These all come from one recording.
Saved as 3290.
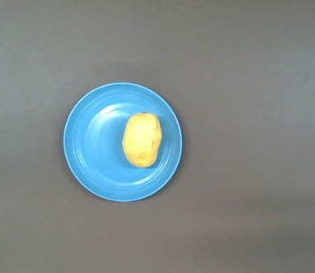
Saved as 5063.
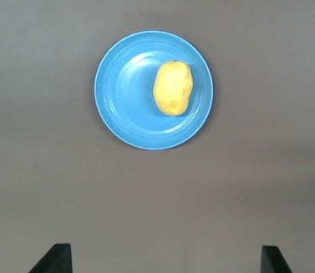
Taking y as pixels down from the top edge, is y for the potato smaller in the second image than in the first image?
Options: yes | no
yes
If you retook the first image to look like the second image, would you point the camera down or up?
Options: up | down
down
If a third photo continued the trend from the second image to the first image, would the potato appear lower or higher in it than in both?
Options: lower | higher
lower
